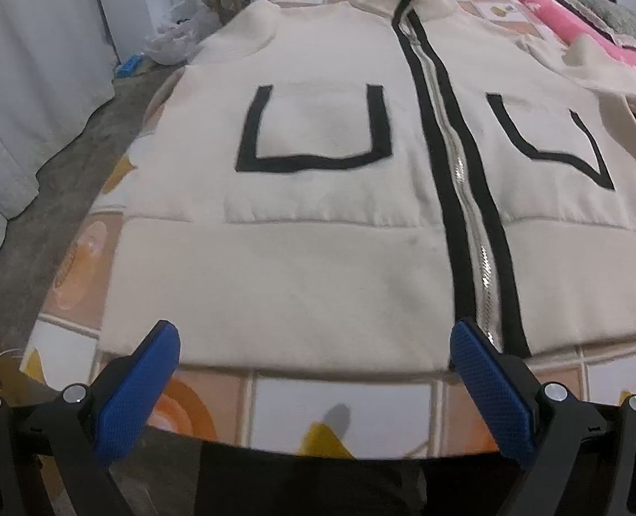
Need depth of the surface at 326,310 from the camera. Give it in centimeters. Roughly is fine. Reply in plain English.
The depth of the surface at 326,310 is 18 cm.
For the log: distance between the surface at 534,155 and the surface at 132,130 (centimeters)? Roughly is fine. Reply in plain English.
Between the surface at 534,155 and the surface at 132,130, the distance is 129 cm.
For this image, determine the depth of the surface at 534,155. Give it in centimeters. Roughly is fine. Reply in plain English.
The distance from the camera to the surface at 534,155 is 24 cm.
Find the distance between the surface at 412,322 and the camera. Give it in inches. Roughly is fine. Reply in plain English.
The surface at 412,322 has a depth from the camera of 7 in.
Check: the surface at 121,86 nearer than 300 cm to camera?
yes
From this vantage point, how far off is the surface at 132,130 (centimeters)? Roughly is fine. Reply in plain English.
The estimated depth of the surface at 132,130 from the camera is 109 cm.
